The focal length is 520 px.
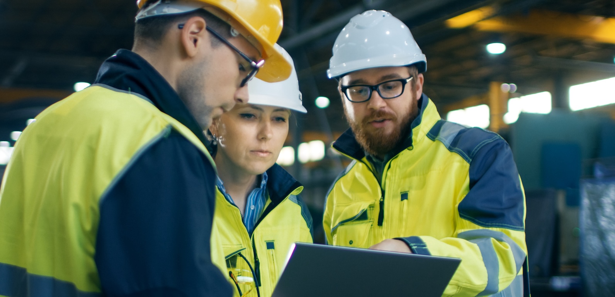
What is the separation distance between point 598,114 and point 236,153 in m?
5.46

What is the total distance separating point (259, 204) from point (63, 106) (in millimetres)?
1294

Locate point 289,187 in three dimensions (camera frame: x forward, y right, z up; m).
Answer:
(2.28, -0.08, -0.17)

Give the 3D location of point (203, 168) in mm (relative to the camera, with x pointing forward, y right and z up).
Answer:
(1018, -206, -39)

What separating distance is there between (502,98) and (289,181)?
1533cm

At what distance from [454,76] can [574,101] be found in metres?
4.31

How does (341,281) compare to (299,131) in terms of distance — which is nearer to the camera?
(341,281)

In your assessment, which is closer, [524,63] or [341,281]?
[341,281]

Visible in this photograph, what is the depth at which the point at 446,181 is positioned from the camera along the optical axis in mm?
2012

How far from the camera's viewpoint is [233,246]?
2.02 metres

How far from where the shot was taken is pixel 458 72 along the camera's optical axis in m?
19.3

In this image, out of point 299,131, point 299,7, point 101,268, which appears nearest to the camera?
point 101,268

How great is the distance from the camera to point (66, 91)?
20.0 metres

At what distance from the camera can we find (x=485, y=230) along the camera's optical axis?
180cm

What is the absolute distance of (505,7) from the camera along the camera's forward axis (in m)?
7.95

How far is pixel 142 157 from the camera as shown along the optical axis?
3.12 ft

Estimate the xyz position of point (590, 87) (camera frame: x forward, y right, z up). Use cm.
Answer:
(1627, 895, 193)

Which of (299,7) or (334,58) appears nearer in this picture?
(334,58)

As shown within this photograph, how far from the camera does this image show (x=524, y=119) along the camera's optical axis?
5.42 metres

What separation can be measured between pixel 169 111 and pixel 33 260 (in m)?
0.41

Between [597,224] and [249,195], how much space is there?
9.79 ft

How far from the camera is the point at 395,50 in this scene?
2393mm

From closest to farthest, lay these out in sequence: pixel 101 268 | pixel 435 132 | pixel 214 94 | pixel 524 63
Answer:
pixel 101 268
pixel 214 94
pixel 435 132
pixel 524 63
